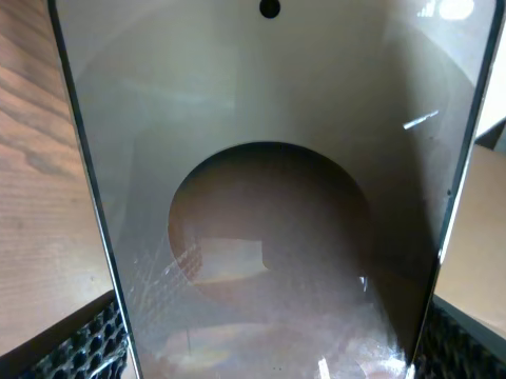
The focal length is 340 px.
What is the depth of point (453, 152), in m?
0.069
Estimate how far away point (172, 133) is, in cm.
7.0
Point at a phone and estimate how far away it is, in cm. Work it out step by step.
Location: (276, 114)
Endpoints: (91, 189), (460, 189)
Size in pixels = 460 − 91 = 369 px
True size ≈ 7.8 cm
Depth = focal length × true size / size in pixels = 340 × 7.8 / 369 = 7.2 cm
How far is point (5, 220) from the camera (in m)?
0.205
